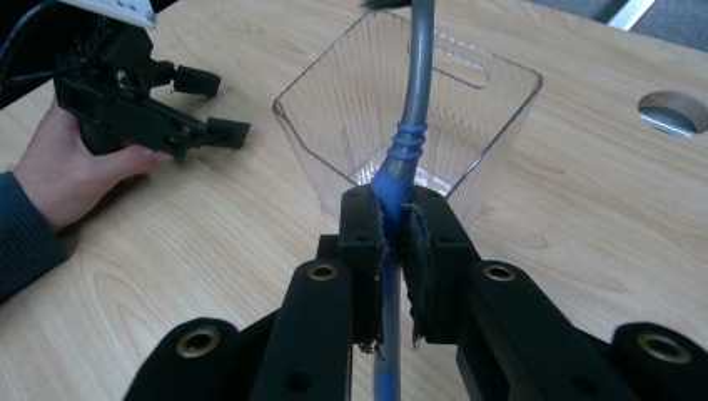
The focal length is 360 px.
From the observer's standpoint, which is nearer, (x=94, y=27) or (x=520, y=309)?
(x=520, y=309)

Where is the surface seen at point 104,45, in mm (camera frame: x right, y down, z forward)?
(-168, -104, 243)

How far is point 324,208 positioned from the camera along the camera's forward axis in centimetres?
27.9

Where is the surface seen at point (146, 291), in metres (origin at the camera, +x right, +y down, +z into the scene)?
(-0.152, 0.067, 0.264)

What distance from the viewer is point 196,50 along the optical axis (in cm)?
42.0

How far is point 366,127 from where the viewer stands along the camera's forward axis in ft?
0.917

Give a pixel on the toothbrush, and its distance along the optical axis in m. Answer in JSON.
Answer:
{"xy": [414, 92], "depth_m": 0.088}

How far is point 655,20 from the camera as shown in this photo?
1229 millimetres

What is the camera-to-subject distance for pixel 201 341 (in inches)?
2.37

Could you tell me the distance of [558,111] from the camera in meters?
0.305

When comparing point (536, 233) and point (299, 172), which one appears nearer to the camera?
point (536, 233)

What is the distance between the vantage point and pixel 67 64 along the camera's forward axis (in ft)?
0.801

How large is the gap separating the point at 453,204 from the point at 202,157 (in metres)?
0.242

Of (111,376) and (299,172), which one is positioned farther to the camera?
(299,172)

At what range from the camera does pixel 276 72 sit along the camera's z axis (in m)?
0.381

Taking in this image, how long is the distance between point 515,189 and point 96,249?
13.06 inches

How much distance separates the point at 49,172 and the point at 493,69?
31.0cm
